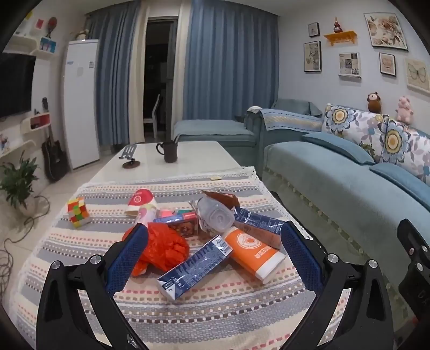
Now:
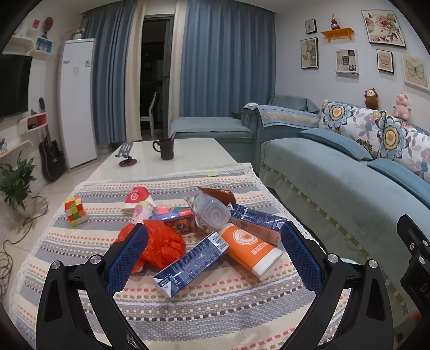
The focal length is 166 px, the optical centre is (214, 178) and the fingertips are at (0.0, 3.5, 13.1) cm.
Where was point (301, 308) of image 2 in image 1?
[302, 311]
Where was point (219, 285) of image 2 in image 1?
[222, 288]
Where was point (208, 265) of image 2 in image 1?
[212, 268]
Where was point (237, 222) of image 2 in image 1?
[241, 226]
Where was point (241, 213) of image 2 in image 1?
[244, 217]
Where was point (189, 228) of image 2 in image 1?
[192, 231]
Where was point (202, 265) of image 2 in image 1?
[206, 268]
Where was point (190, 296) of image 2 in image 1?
[193, 299]
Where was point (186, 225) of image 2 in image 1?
[189, 228]
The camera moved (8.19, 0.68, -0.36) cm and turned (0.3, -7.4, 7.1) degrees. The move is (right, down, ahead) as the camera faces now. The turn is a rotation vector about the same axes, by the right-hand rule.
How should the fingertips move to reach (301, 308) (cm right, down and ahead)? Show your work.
In image 1: (302, 311)
Lens distortion: too large to triangulate
Depth by eye ≈ 17.7 cm
Right of the camera ≈ 13.9 cm
Down from the camera ≈ 20.8 cm
Offset = (right, down, depth) − fingertips = (13.9, 20.8, 17.7) − (0.0, 3.5, 13.1) = (13.9, 17.3, 4.6) cm
Between the fingers? no
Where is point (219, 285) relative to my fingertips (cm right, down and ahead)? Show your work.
In image 1: (222, 288)
Lens distortion: too large to triangulate
Depth by eye ≈ 23.3 cm
Right of the camera ≈ 0.7 cm
Down from the camera ≈ 17.7 cm
Offset = (right, down, depth) − fingertips = (0.7, 17.7, 23.3) − (0.0, 3.5, 13.1) = (0.7, 14.2, 10.2) cm
Between the fingers? no
